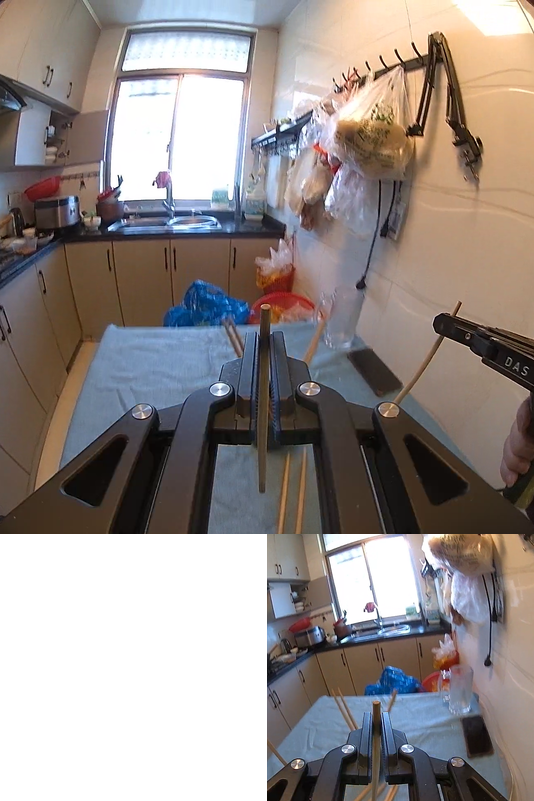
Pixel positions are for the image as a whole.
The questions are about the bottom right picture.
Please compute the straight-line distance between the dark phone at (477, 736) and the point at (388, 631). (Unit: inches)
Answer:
58.4
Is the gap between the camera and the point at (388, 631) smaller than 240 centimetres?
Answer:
yes
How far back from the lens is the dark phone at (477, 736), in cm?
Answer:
40.3
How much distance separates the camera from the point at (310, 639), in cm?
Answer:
152.8
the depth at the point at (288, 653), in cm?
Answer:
144.0
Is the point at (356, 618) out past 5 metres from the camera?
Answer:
no
